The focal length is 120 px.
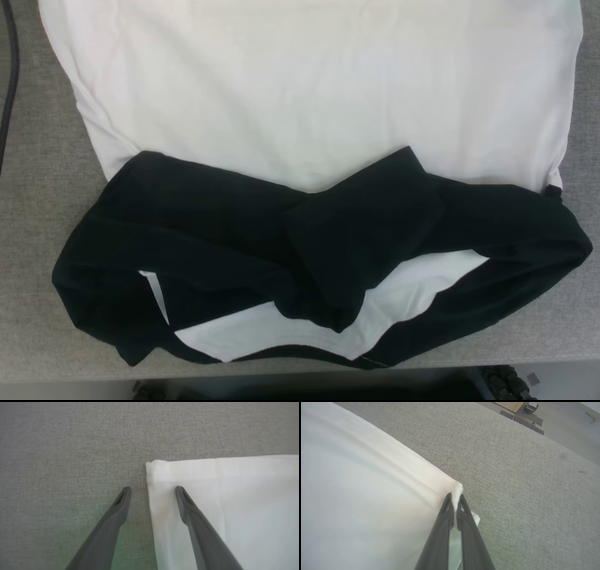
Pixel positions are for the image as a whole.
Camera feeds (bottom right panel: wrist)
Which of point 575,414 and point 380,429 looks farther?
point 575,414

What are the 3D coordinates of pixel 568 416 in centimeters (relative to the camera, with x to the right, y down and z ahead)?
(67.1, -39.9, 61.8)

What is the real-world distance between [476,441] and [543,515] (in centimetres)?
10.2

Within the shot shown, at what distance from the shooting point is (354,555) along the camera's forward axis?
92 mm

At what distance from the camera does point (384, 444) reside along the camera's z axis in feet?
0.373

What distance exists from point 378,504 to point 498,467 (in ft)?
0.401

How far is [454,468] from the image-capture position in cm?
11.2

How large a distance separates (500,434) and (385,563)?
6.79 inches

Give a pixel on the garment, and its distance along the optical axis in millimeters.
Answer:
(359, 495), 106 millimeters

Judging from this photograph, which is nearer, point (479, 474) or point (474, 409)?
point (479, 474)

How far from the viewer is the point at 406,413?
4.86 inches

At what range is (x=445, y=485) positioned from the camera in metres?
0.107

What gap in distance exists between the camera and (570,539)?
11.0 cm

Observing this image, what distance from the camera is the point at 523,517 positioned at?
0.109 m

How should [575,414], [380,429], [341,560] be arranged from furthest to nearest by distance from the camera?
[575,414], [380,429], [341,560]

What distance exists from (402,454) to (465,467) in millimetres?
63

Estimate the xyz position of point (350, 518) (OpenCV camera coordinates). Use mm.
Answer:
(-89, 29, 100)

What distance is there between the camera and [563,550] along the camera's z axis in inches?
4.19
